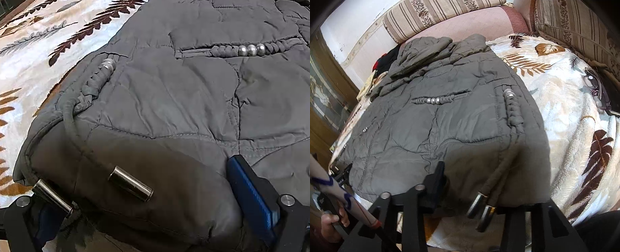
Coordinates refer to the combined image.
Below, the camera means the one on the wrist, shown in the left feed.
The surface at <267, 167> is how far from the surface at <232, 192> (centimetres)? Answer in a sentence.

The surface at <232, 192> and the surface at <267, 167> sit about 3 cm from each other.

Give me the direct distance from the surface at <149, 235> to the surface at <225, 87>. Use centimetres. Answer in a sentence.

Going straight from the surface at <149, 235> to the surface at <225, 87> covers 11 cm.

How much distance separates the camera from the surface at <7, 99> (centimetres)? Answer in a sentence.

The distance from the camera to the surface at <7, 99> is 22 cm.

